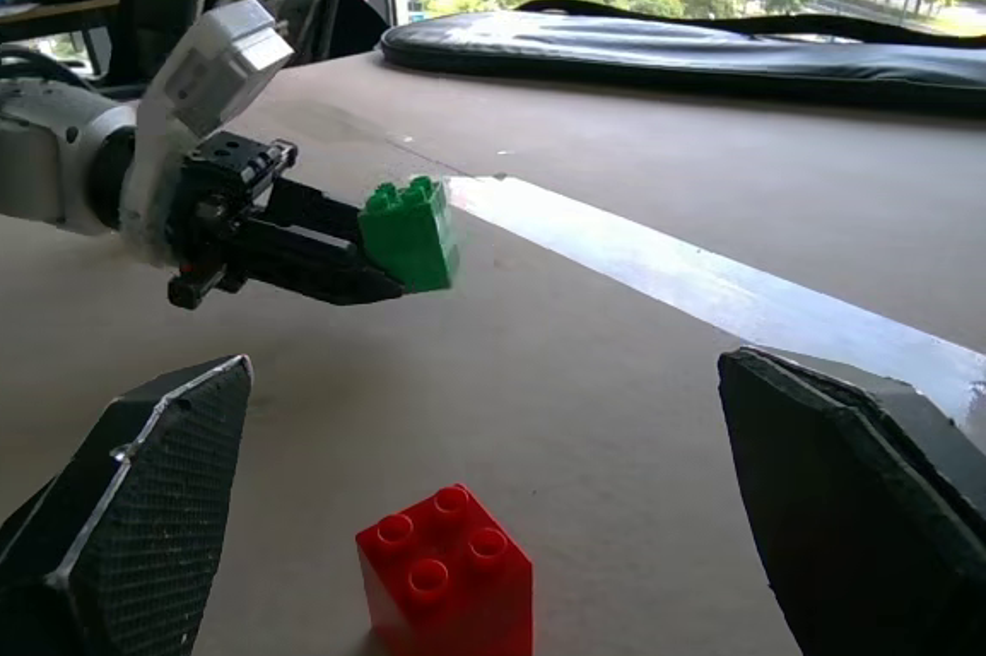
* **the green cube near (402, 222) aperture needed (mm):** 34
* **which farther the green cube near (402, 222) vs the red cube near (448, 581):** green cube
